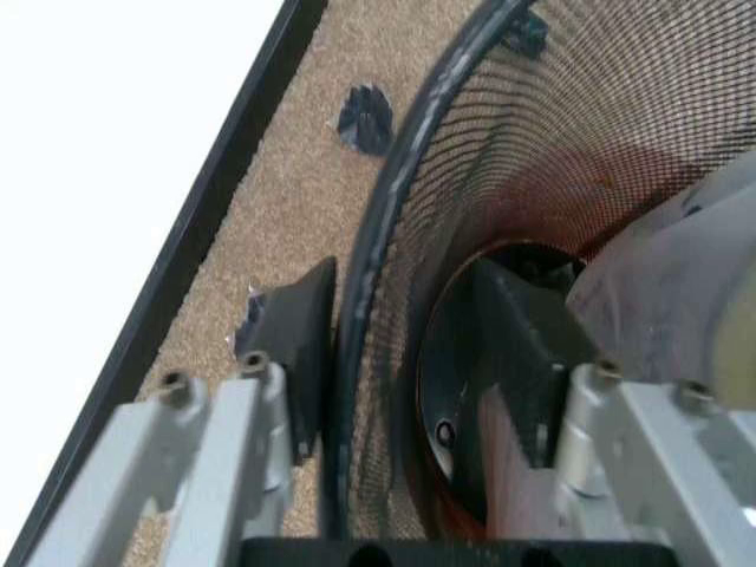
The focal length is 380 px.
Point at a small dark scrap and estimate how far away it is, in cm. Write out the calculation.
Position in the image: (366, 117)
Endpoints: (339, 120), (391, 120)
Apparent size = 391 - 339 = 52 px
Physical size ≈ 5.1 cm
Distance = focal length * physical size / apparent size = 380 * 5.1 / 52 = 37.3 cm
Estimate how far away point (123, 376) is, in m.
0.33
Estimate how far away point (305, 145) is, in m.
0.37
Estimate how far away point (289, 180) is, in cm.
37.0
